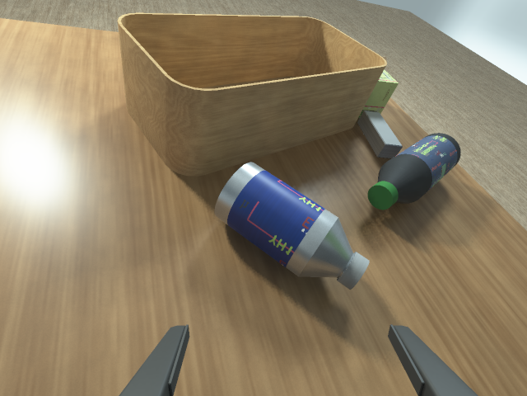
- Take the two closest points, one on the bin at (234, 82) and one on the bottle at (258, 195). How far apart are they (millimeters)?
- 48 millimeters
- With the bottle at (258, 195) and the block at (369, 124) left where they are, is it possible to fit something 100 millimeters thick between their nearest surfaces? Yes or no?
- Yes
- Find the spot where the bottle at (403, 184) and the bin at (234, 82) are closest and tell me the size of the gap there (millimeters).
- 94 millimeters
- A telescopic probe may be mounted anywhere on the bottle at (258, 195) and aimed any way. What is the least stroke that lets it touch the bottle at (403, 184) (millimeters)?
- 87 millimeters
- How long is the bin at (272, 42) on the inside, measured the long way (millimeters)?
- 328 millimeters
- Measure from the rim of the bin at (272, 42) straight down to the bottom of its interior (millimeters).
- 101 millimeters
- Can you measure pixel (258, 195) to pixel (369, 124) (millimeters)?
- 300 millimeters
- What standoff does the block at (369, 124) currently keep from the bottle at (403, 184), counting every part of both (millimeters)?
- 10 millimeters
